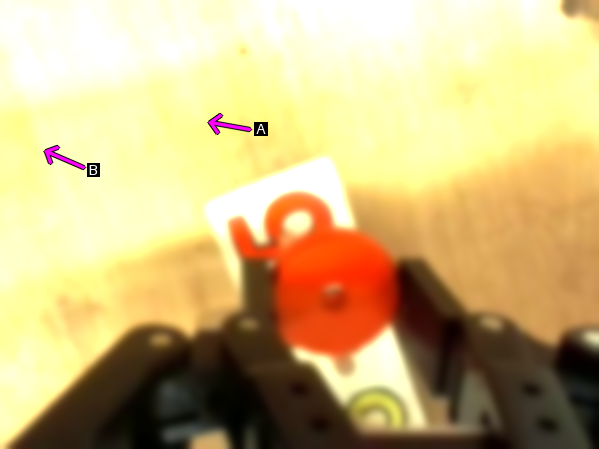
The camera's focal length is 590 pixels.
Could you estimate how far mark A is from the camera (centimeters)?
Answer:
24.0 cm or so.
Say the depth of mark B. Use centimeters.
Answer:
It's roughly 23.2 cm from the lens.
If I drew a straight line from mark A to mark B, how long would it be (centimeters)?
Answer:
6.9 cm or so.
